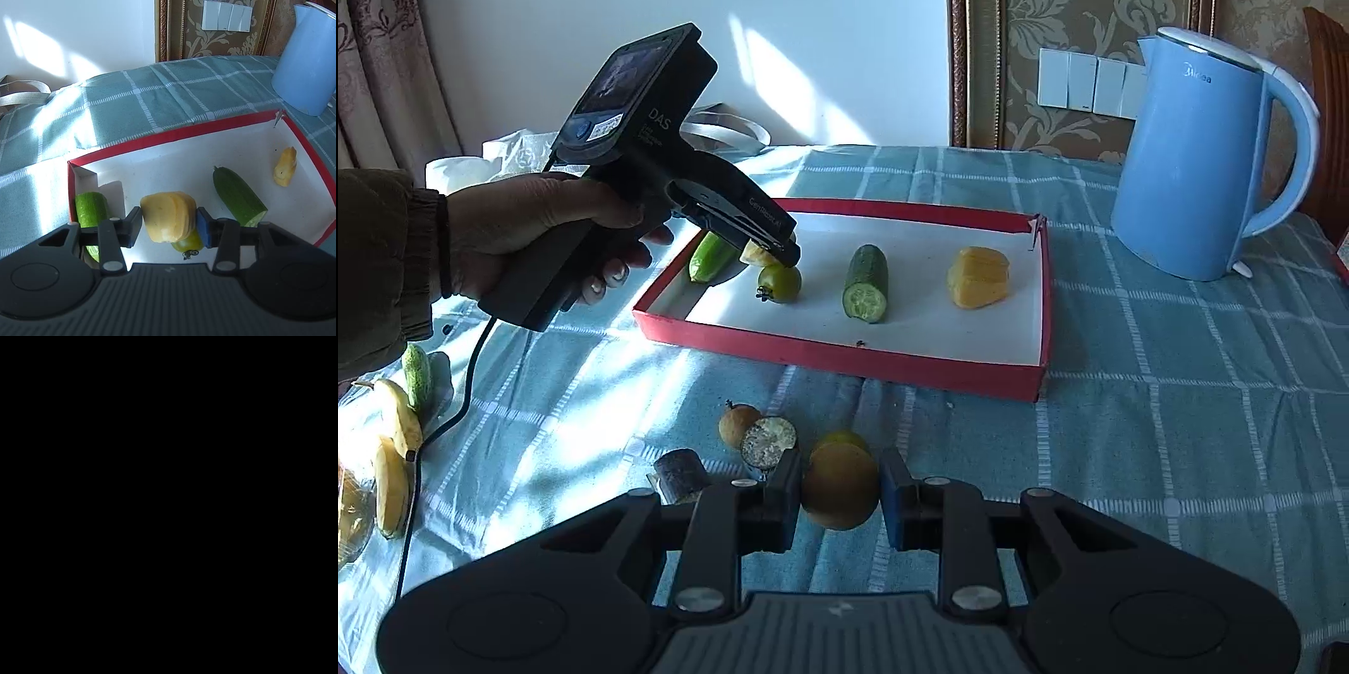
In this photo, of the surface at column 279, row 28 and the whole cucumber at column 89, row 210, the more distant one is the surface at column 279, row 28.
Going straight from the cut cucumber at column 238, row 200 to the red tray at column 171, row 136 covers 108 mm.
Measured from the camera, the farther of the red tray at column 171, row 136 and the cut cucumber at column 238, row 200 is the red tray.
Comparing the yellow fruit chunk at column 168, row 216 with the surface at column 238, row 147, the object at greater depth is the surface at column 238, row 147.
Comparing the surface at column 208, row 48 and the surface at column 89, row 31, the more distant object is the surface at column 208, row 48.
The yellow fruit chunk at column 168, row 216 and the whole cucumber at column 89, row 210 sit about 82 mm from each other.
Along the camera's viewing axis, the surface at column 248, row 84 is 348 mm out.
